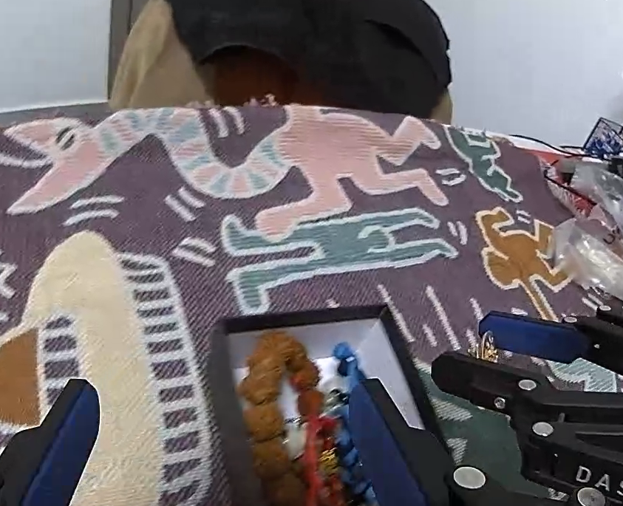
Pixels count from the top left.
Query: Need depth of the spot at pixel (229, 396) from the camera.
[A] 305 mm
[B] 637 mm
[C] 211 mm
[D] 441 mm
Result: [C] 211 mm
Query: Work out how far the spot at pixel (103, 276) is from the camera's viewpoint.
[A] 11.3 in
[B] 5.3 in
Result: [A] 11.3 in
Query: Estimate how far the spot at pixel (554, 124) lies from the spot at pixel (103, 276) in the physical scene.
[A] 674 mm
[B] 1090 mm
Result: [B] 1090 mm
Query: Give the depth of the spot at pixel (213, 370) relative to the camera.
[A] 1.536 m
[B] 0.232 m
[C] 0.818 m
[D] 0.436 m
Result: [B] 0.232 m
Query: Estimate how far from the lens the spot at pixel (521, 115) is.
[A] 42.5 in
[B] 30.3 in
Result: [A] 42.5 in
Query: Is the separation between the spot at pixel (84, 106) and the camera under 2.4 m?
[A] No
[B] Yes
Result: [B] Yes
